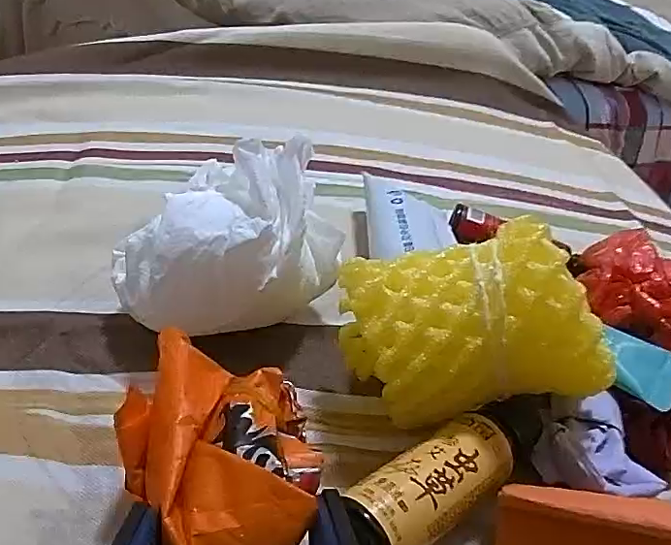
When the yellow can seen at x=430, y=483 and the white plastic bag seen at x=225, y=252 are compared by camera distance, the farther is the white plastic bag.
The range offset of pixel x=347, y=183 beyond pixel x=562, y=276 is 14.3 centimeters.
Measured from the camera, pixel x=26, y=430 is 14.8 centimeters away.
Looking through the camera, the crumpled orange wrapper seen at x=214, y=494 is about 10.7 centimeters away.
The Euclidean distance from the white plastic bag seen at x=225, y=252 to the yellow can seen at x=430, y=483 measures 8.1 centimeters.
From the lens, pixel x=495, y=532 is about 14.1 centimeters away.
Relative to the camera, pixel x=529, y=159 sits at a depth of 36.1 centimeters.
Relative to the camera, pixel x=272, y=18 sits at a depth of 56.3 centimeters.
